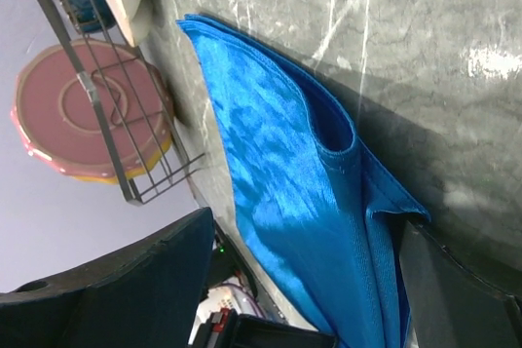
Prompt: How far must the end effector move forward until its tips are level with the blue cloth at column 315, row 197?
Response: Still 1.7 inches.

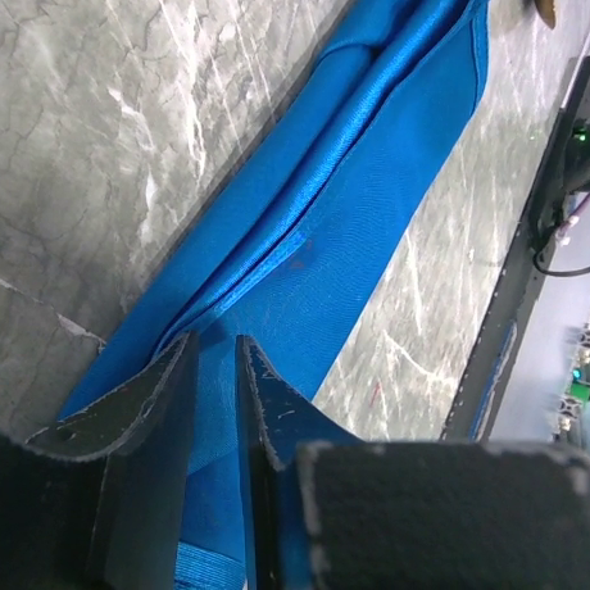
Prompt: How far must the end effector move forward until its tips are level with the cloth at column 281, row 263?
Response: Still 1.4 inches.

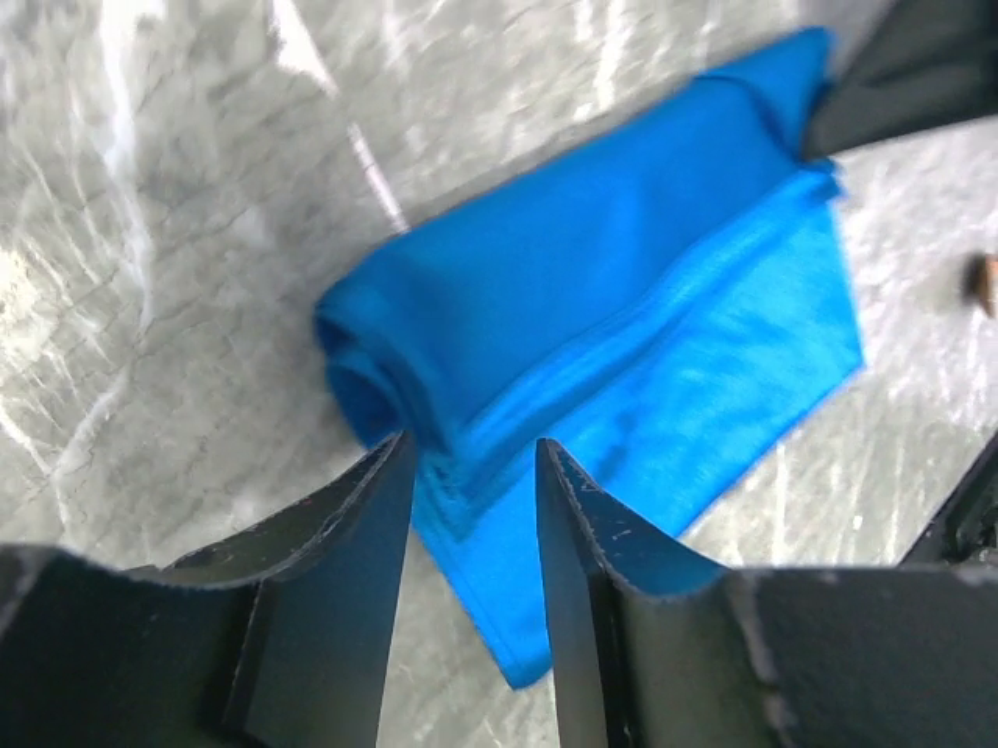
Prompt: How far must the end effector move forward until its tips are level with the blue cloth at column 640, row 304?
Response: Still 3.3 inches.

